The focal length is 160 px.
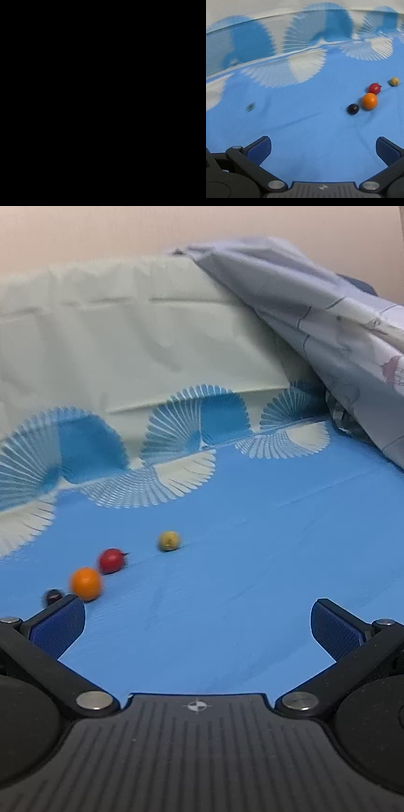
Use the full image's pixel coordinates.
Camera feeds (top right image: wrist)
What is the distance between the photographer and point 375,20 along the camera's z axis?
1.853ft

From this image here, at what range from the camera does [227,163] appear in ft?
0.287

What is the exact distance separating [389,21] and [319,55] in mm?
413

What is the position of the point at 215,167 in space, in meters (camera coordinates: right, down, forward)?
(-0.048, 0.036, 0.070)

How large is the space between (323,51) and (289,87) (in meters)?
0.184

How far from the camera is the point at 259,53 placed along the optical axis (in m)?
0.471

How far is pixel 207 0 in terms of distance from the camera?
12.47 inches

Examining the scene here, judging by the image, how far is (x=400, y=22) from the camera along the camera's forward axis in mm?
624

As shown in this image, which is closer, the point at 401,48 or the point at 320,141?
the point at 320,141

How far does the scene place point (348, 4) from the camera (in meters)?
0.481

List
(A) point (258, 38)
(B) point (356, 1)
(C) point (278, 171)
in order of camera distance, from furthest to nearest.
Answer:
(B) point (356, 1), (A) point (258, 38), (C) point (278, 171)

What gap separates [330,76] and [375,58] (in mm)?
192

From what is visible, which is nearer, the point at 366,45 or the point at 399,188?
the point at 399,188

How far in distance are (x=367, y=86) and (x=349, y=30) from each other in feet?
0.848

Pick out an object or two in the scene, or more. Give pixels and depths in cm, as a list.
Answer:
- blue bed sheet [307,127]: 33.3 cm

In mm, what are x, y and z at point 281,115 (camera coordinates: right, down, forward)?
(-52, 36, 356)

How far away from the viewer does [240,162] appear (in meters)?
0.080

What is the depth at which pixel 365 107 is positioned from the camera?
1.157ft
